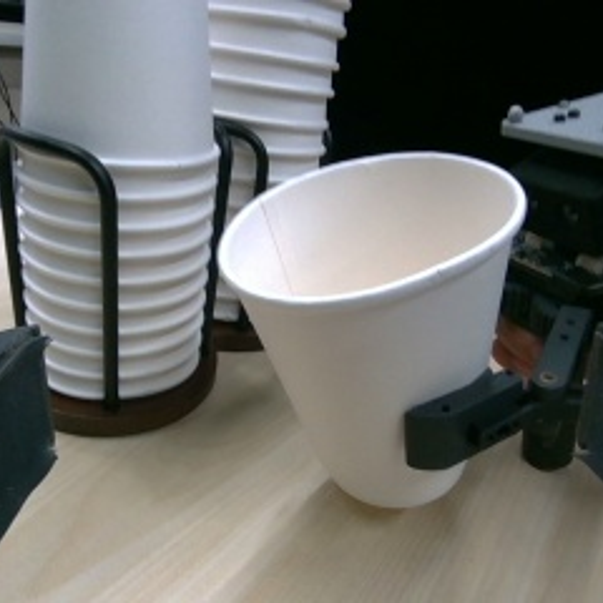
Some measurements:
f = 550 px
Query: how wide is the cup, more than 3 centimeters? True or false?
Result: True
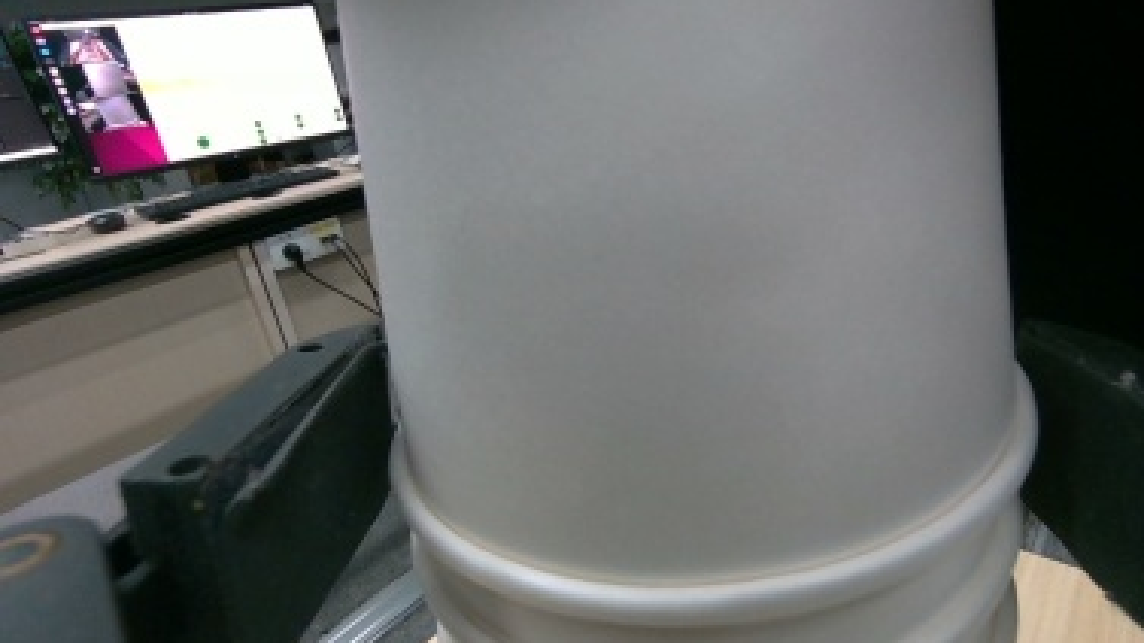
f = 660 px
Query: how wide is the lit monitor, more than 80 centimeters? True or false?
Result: False
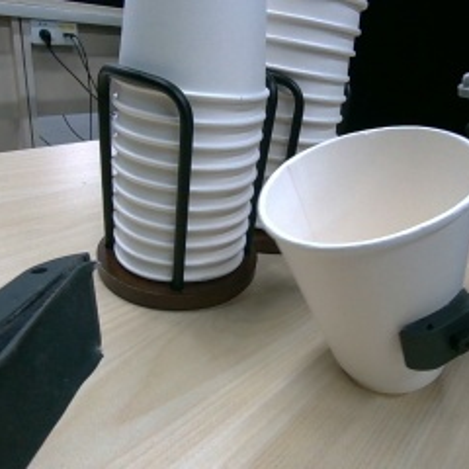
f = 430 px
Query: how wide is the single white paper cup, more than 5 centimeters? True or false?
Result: True
